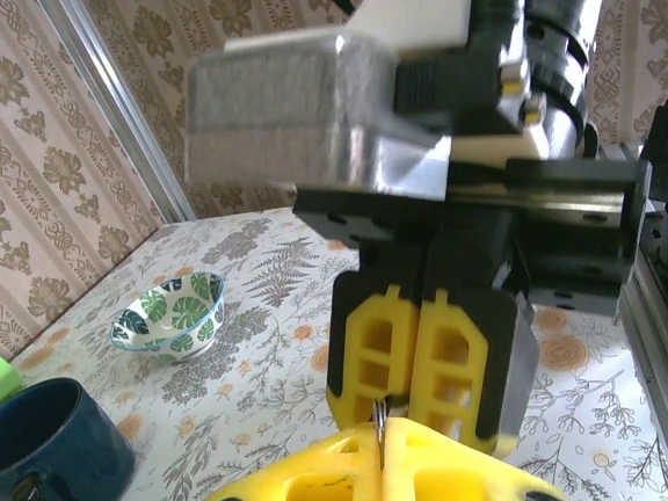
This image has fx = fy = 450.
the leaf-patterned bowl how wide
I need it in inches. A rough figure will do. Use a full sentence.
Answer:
The width across the leaf-patterned bowl works out to 4 inches.
